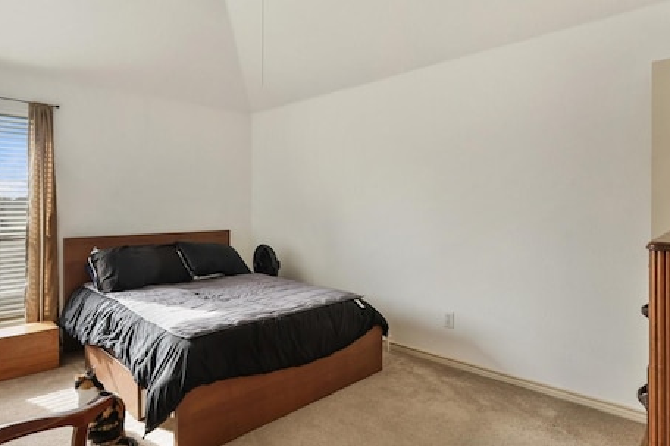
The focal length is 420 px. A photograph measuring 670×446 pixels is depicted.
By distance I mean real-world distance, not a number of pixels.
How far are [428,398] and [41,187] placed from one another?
347cm

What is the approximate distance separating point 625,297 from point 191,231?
12.5 feet

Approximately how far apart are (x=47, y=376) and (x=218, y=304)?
4.95 ft

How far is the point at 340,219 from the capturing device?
4256 millimetres

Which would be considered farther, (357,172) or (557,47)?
(357,172)

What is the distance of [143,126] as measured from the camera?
4047 mm

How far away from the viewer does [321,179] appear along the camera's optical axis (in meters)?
4.40

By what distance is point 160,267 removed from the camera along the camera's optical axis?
11.8 ft

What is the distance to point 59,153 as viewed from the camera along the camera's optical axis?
137 inches

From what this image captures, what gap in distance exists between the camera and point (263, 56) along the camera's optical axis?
401cm

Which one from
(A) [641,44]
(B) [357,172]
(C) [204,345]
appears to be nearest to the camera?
(C) [204,345]

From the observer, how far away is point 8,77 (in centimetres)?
317

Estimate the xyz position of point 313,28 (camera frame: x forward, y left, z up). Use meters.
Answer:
(3.52, 0.20, 1.68)

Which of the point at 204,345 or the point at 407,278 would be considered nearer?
the point at 204,345

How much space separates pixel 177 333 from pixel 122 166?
237 cm

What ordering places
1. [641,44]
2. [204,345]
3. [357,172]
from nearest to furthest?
[204,345] → [641,44] → [357,172]

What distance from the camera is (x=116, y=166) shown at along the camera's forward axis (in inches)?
152

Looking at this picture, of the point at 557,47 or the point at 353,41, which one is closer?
the point at 557,47

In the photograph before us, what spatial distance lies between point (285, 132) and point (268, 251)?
137 centimetres

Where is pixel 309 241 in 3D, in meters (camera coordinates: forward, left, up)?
(4.53, 0.30, -0.19)

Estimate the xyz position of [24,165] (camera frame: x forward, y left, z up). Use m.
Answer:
(3.26, 2.63, 0.49)

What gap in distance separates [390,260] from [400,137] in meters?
1.12

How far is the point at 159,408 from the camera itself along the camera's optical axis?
200 centimetres
